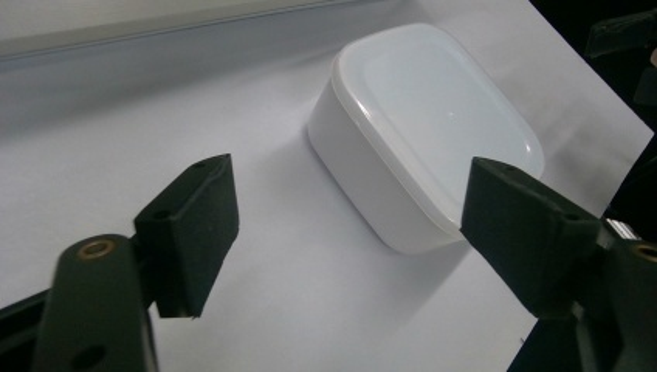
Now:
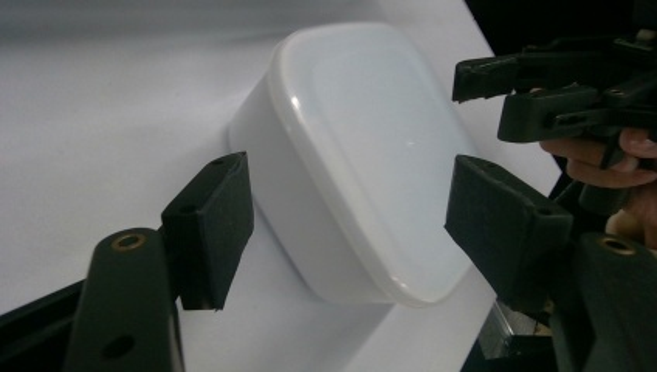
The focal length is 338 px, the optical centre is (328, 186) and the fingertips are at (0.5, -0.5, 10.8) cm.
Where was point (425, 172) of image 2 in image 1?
[468, 136]
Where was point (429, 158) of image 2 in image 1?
[472, 125]
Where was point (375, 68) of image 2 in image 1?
[417, 61]
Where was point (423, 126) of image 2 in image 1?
[464, 100]
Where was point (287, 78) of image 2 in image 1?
[346, 80]
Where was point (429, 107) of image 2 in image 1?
[470, 85]
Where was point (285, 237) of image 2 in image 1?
[358, 202]
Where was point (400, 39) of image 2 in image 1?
[438, 34]
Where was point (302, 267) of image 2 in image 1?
[375, 225]
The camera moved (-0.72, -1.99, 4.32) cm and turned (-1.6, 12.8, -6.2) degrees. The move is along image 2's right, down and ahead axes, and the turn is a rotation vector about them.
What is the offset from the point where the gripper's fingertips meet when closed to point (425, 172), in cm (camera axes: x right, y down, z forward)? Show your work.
Match in image 1: (468, 136)
Lens distortion: small
Corrected for the turn = (468, 136) rotated by (1.6, -12.8, 6.2) degrees = (391, 140)
Parallax in x = 391 - 425 = -34 px
Pixels from centre = 391 - 328 = 63 px
Depth = (focal length * move right - pixels from centre * move ahead) / parallax = (338 * (-0.72) - 63 * 4.32) / (-34) = (-243.36 - 272.16) / (-34) = -515.52 / (-34) = 15.2 cm
Right of the camera = (x - centre x) * depth / focal length = (425 - 328) * 15.2 / 338 = 4.4 cm
Down from the camera = (y - centre y) * depth / focal length = (172 - 186) * 15.2 / 338 = -0.6 cm
From the fingertips = (right, down, depth) - fingertips = (4.4, -0.6, 15.2) - (0.5, -0.5, 10.8) = (3.9, -0.1, 4.4) cm
Between the fingers? no
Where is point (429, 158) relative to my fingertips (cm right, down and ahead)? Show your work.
Match in image 1: (472, 125)
Lens distortion: small
Corrected for the turn = (472, 125) rotated by (1.6, -12.8, 6.2) degrees = (396, 131)
Parallax in x = 396 - 429 = -33 px
Pixels from centre = 396 - 328 = 68 px
Depth = (focal length * move right - pixels from centre * move ahead) / parallax = (338 * (-0.72) - 68 * 4.32) / (-33) = (-243.36 - 293.76) / (-33) = -537.12 / (-33) = 16.3 cm
Right of the camera = (x - centre x) * depth / focal length = (429 - 328) * 16.3 / 338 = 4.9 cm
Down from the camera = (y - centre y) * depth / focal length = (158 - 186) * 16.3 / 338 = -1.4 cm
From the fingertips = (right, down, depth) - fingertips = (4.9, -1.4, 16.3) - (0.5, -0.5, 10.8) = (4.4, -0.9, 5.5) cm
Between the fingers? no
